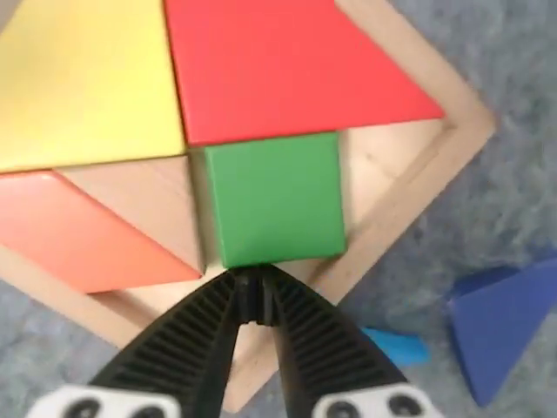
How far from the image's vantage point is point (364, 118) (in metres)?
0.106

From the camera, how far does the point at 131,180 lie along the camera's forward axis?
10.5 cm

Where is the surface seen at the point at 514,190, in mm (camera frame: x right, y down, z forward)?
(71, -6, 123)

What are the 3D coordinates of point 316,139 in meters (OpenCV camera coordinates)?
(0.008, -0.019, 0.106)

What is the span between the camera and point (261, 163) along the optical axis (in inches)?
4.19

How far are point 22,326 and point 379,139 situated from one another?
124mm

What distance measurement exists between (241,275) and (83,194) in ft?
0.156

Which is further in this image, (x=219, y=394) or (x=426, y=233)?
(x=426, y=233)

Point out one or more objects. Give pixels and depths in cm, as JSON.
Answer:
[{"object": "red triangle", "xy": [279, 61], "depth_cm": 10.0}, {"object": "green square", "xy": [273, 195], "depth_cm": 10.9}, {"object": "dark blue triangle", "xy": [509, 322], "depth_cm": 12.6}]

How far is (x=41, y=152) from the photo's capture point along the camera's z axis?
10.1 centimetres

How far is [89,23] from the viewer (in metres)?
0.095

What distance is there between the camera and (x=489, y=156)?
12.0 cm

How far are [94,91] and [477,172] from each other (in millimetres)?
111

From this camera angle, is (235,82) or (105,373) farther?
(235,82)

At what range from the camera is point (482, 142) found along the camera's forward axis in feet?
0.363

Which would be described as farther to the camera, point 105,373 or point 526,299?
point 526,299

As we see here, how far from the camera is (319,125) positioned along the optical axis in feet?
0.345

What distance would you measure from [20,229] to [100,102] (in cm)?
4.1
